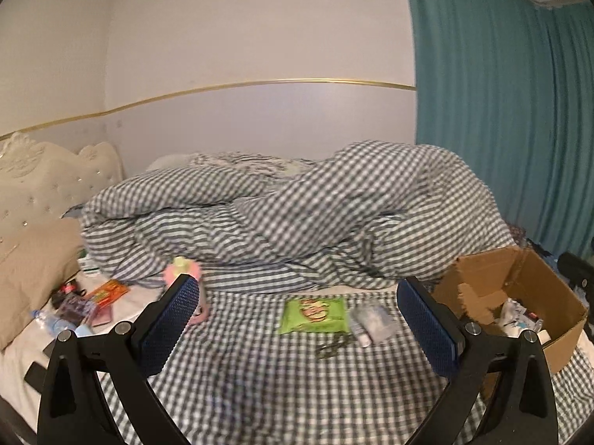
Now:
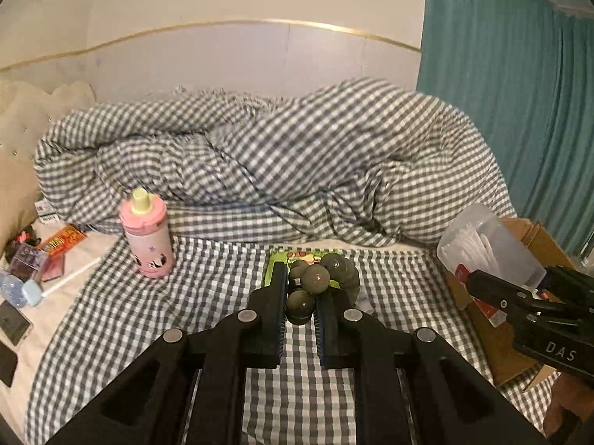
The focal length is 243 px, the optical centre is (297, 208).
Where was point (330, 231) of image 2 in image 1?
[337, 279]
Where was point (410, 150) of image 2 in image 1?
[398, 204]
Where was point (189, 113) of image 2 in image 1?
[212, 189]
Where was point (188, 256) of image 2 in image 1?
[220, 306]
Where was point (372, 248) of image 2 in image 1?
[374, 290]
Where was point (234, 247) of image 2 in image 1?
[258, 298]
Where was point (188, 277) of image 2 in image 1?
[222, 323]
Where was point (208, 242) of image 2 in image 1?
[237, 295]
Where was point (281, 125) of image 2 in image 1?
[286, 201]
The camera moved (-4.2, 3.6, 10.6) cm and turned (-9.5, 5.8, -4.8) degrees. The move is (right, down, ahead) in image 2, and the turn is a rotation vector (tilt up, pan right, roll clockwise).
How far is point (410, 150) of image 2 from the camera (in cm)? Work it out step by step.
Match in image 1: (398, 204)
Lens distortion: too large to triangulate
Depth by eye ≈ 44.3 cm
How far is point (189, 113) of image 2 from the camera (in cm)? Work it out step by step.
Match in image 1: (212, 189)
Lens distortion: too large to triangulate
Depth by eye ≈ 46.9 cm
